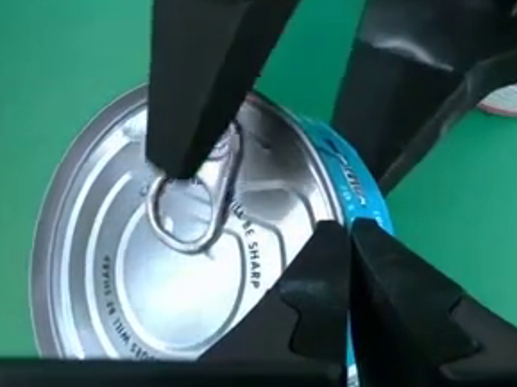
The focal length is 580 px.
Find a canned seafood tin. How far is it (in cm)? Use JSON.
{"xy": [136, 300], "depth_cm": 12.4}
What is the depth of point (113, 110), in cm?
13.2
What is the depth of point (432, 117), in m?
0.145
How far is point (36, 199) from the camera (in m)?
0.197
